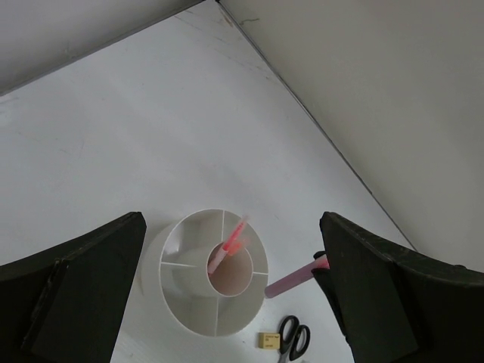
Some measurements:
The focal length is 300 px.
> Okay, so there's the small tan eraser seen at column 269, row 340. Is the thin pink pen seen at column 299, row 276 farther from the camera than that, or closer?
Closer
> which direction in depth does the thin pink pen seen at column 299, row 276 travel to get to the black-handled scissors seen at column 293, row 348: farther from the camera or closer to it?
Farther
> To put the black-handled scissors seen at column 293, row 348 at the thin pink pen seen at column 299, row 276, which way in the frame must it move? Answer with up or down.
Up
> Judging by the image, which way, down or up, should the thin pink pen seen at column 299, row 276 go to reach the small tan eraser seen at column 269, row 340?
Down
